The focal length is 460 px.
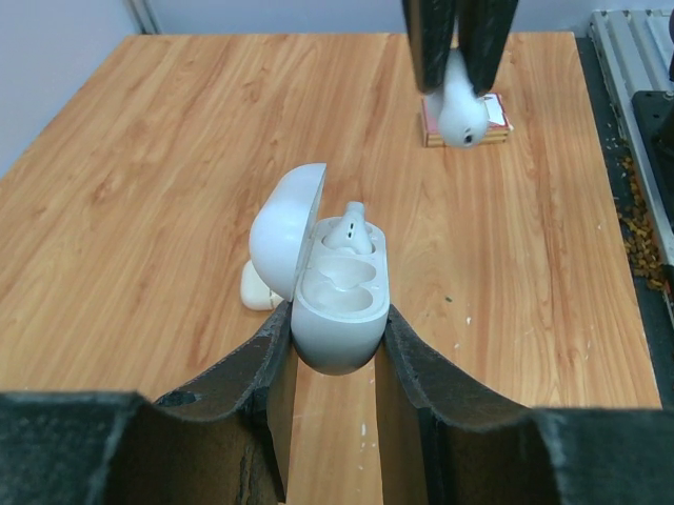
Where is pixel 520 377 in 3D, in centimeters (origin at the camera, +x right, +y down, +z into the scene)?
(14.2, 9.6, 34.8)

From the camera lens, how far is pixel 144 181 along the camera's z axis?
538 millimetres

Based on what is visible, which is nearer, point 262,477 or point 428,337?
point 262,477

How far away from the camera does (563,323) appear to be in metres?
0.37

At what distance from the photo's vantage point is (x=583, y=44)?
25.49 inches

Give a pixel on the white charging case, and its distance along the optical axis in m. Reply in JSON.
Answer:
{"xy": [341, 300], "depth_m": 0.112}

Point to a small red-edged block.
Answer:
(494, 116)

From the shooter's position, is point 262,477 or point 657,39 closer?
point 262,477

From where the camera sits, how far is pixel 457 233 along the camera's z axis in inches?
17.32

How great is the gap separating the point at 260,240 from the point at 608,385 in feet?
1.10

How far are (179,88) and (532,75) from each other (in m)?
0.48

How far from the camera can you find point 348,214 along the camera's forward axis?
0.14 metres

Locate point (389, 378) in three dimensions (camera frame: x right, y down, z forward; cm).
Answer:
(1.2, 2.8, 10.2)

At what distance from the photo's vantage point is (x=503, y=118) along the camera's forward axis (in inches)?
19.96

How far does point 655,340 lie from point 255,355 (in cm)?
39.6

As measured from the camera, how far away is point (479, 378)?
13.79 inches

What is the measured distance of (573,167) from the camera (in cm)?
47.6

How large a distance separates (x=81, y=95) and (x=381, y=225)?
51.5 cm

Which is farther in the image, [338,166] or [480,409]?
[338,166]
